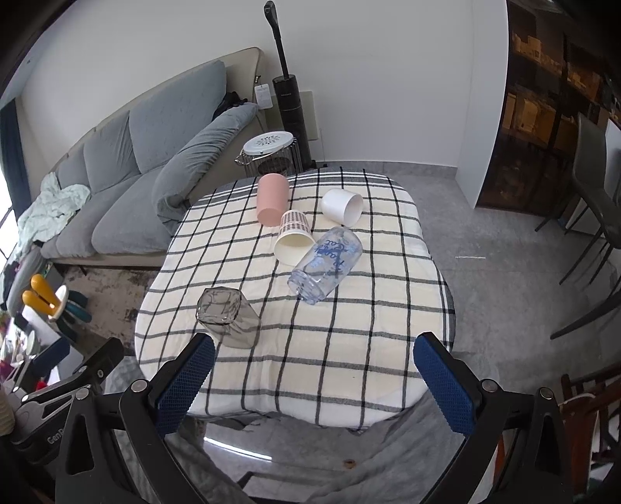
1. So how far is the spot at x=320, y=234 from the spot at x=446, y=103? Use m. Round it. Number only.
1.25
2. whether the spot at x=448, y=348 is farther from the viewer than the spot at x=320, y=234
no
3. does the spot at x=392, y=373 exceed 0.2 m in distance from the camera
yes
4. Judging by depth only, is the spot at x=372, y=338 nearer to the viewer than the spot at x=446, y=103?
yes
5. From where this photo was taken, how far away is the spot at x=260, y=404? Use m. Round it. Number only.
0.29
6. I need the actual distance from the spot at x=260, y=404 to the spot at x=392, y=373, not the on-screen one. Use m. Round it. Number only.
0.19
7. How far away does the spot at x=503, y=170 sit from the point where this was shot? Use m. Round it. Number only.
0.96
